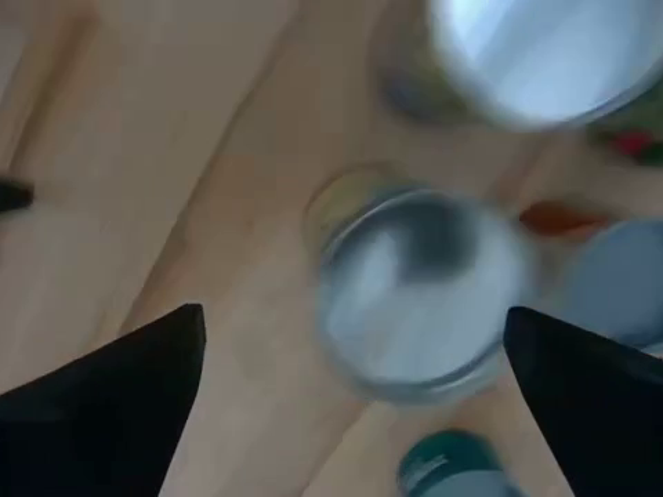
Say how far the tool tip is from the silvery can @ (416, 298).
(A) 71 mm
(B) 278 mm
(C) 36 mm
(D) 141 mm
C
